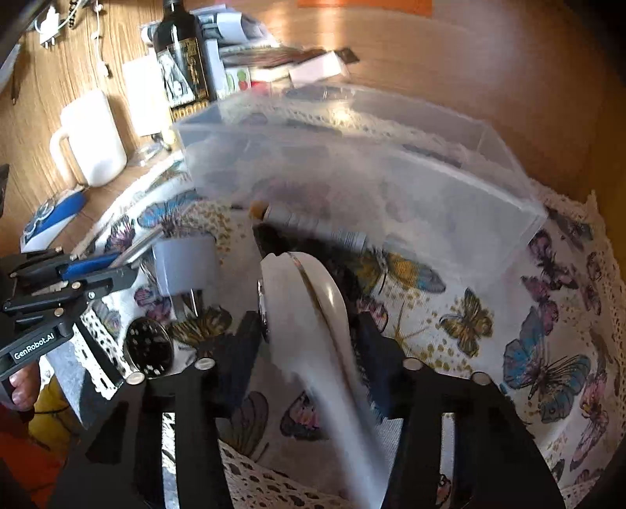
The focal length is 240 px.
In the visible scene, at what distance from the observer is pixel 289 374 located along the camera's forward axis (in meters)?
0.11

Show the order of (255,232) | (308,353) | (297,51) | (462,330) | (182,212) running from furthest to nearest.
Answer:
1. (297,51)
2. (182,212)
3. (255,232)
4. (462,330)
5. (308,353)

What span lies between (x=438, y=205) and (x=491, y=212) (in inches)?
1.23

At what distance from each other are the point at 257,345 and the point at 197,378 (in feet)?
0.12

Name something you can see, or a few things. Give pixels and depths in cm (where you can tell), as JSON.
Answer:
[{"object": "yellow cap", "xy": [259, 210], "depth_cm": 16.0}, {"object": "white mug", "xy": [92, 141]}, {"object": "round perforated metal disc", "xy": [151, 349], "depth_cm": 10.6}]

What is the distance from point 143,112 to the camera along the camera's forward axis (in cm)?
29.4

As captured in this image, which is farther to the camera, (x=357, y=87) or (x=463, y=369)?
(x=357, y=87)

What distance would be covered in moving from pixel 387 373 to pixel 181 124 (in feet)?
0.68

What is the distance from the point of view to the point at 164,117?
29.3 cm

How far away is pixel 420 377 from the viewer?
0.07m

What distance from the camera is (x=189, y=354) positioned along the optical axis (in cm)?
11.5

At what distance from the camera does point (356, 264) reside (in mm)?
152

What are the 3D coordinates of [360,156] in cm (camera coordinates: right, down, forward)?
(2.7, -5.2, 11.2)

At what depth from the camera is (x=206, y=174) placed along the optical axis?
0.576 ft

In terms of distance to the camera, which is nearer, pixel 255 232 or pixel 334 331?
pixel 334 331

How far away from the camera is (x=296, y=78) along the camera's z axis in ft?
0.88

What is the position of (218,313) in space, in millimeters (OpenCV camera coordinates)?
(-52, 31, 132)

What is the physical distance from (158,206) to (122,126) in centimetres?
27.9
